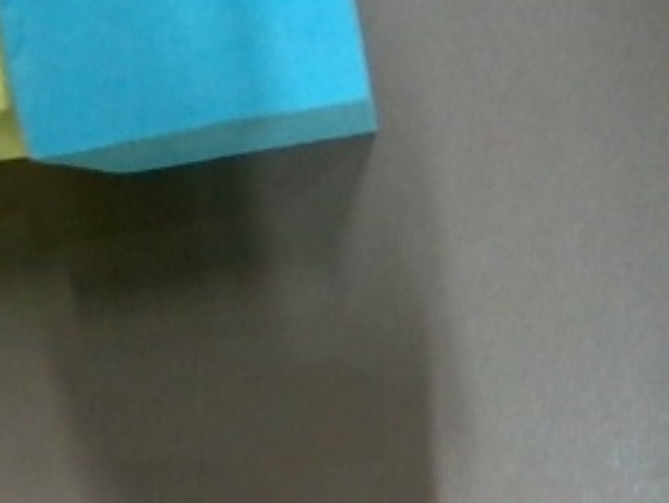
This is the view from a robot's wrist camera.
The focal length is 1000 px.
**Question:** How far is point x=134, y=270 to point x=90, y=450? In cm, please.
**Answer:** 4.4

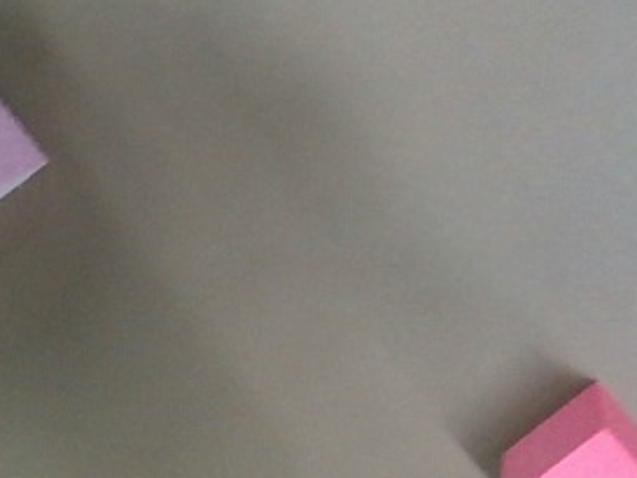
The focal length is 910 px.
**Question:** How far is point x=551, y=376 to point x=22, y=243? In cm, please.
**Answer:** 26.9

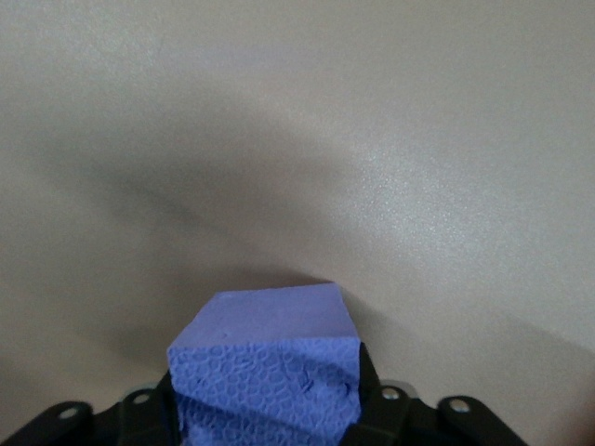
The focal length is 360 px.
**Question:** How far is point x=432, y=54 to point x=336, y=303? In cm, please.
**Answer:** 11.7

